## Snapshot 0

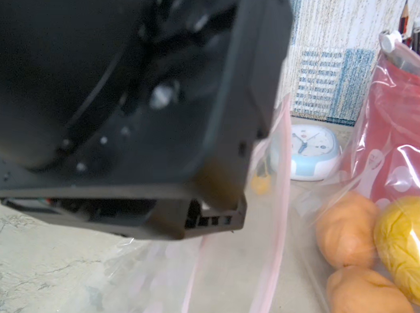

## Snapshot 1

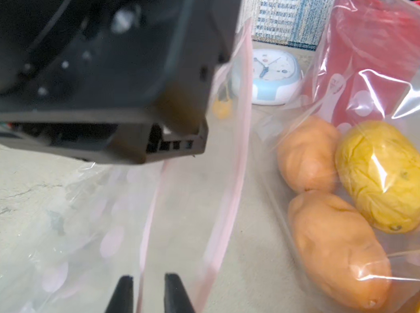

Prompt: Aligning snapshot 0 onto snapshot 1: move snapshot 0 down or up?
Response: Up

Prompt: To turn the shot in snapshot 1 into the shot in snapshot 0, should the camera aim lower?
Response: No

